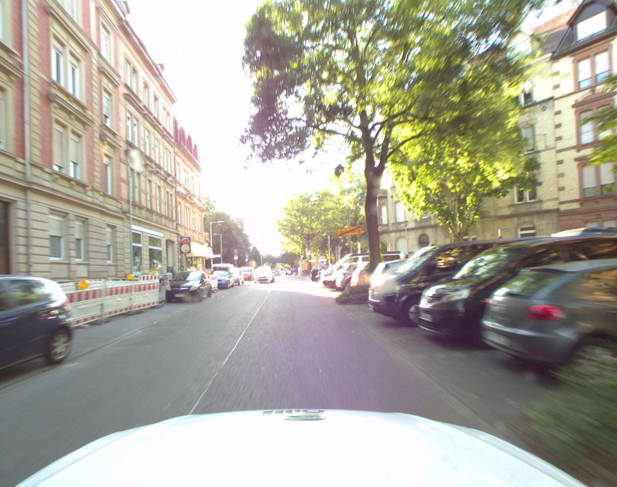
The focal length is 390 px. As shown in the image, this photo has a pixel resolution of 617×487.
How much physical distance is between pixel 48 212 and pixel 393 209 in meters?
32.5

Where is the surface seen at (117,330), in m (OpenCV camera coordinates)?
(-5.23, 2.34, 10.16)

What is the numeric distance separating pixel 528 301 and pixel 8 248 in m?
15.4

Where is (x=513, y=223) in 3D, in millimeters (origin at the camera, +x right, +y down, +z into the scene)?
(16111, -1482, 31654)

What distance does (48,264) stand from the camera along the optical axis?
1462cm

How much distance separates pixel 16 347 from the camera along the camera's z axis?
5.52 metres

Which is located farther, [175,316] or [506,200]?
[506,200]

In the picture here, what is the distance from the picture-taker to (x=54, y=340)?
6405 mm

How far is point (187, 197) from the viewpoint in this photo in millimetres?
35826

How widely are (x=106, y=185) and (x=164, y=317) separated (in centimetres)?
1189

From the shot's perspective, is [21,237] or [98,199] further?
[98,199]

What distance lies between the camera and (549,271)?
16.6 ft

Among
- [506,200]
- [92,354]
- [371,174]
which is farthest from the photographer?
[506,200]

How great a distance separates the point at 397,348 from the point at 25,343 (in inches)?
242

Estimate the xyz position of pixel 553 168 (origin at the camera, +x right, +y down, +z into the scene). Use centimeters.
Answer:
(1775, -532, 2954)

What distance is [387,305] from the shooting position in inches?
364

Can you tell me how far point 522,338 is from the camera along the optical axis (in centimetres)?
478

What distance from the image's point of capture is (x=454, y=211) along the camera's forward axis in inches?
1419

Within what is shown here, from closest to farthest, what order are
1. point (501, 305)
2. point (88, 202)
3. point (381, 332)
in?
1. point (501, 305)
2. point (381, 332)
3. point (88, 202)

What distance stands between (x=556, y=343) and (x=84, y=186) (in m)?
19.0

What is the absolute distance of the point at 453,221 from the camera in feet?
101

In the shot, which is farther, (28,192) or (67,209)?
(67,209)

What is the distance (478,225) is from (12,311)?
110ft
